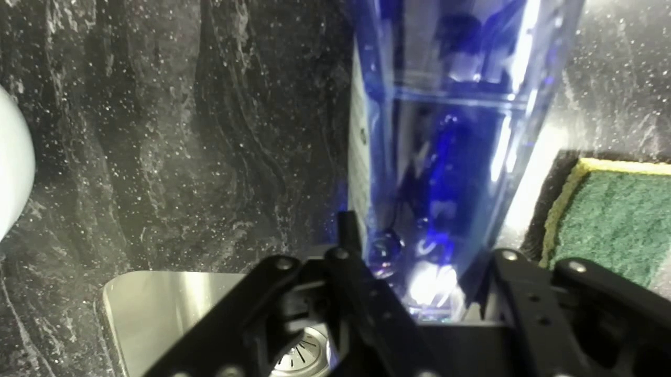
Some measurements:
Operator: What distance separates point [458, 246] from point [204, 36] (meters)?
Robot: about 0.152 m
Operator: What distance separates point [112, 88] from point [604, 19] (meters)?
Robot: about 0.246 m
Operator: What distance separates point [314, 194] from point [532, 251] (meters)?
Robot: about 0.148 m
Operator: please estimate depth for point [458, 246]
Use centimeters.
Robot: about 13.9 cm
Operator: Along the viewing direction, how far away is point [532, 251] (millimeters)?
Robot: about 252 mm
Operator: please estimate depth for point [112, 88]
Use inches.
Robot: about 7.8 in
